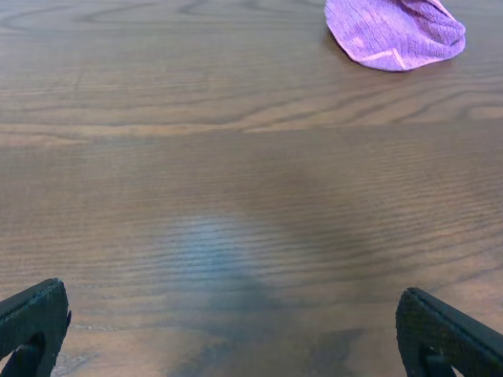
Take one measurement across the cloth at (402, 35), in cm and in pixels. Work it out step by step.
Physical size: about 14.2 cm
Opposite edges: (334, 35), (463, 35)
Size in pixels = 463 - 334 = 129 px
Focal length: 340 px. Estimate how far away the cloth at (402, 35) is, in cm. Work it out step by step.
Depth = focal length * physical size / size in pixels = 340 * 14.2 / 129 = 37.4 cm
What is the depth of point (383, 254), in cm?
23.6
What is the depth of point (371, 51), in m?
0.378
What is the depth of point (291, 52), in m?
0.401
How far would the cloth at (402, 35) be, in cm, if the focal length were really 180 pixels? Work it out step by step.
Depth = focal length * physical size / size in pixels = 180 * 14.2 / 129 = 19.8 cm
